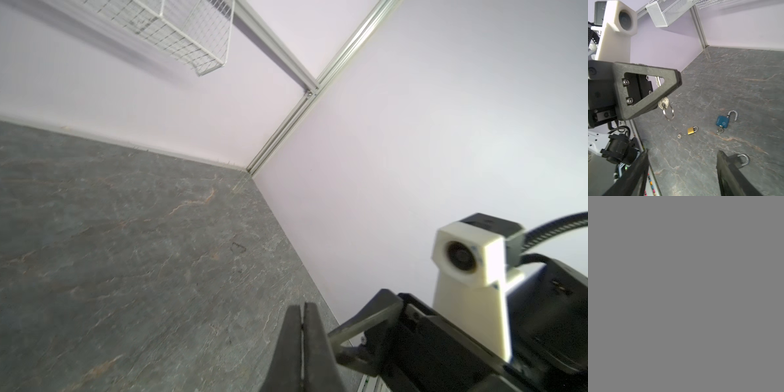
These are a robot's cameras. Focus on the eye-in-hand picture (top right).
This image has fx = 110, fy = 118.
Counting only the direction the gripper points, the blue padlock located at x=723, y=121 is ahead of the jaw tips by 24.4 cm.
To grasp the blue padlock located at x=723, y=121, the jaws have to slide right.
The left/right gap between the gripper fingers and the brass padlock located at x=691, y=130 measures 4.1 cm right.
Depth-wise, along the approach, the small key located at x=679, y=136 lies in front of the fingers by 26.8 cm.
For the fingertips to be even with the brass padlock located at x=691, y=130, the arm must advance 26.4 cm.
